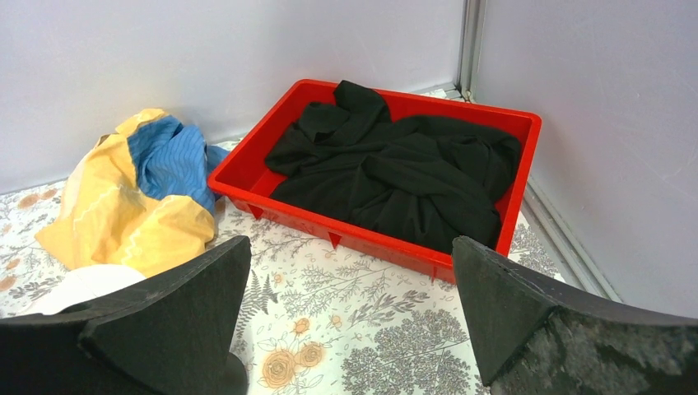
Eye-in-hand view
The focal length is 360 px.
For this image, is the camera closer to the surface at column 473, row 37 or not, when compared with the surface at column 128, row 373? (Y/N)
Answer:
N.
Of the two, the surface at column 407, row 48 and the surface at column 88, row 159, which is closest to the camera? Reply in plain English.
Answer:
Checking the surface at column 407, row 48 against the surface at column 88, row 159, the one with less depth is the surface at column 88, row 159.
Where along the depth axis is the surface at column 589, row 341, counting from the camera? Reply in plain English.
Answer:
The image puts the surface at column 589, row 341 at a depth of 6.3 centimetres.
How much is the distance from the surface at column 88, row 159 to the surface at column 407, row 48? Reply in plain English.
Answer:
The straight-line distance between the surface at column 88, row 159 and the surface at column 407, row 48 is 58.9 centimetres.
What's the distance from my viewpoint to the surface at column 47, row 176? Reply in plain English.
Answer:
The estimated depth of the surface at column 47, row 176 from the camera is 73.8 centimetres.
the depth at the surface at column 78, row 166? Reply in plain English.
Answer:
The distance between the lens and the surface at column 78, row 166 is 66.3 centimetres.
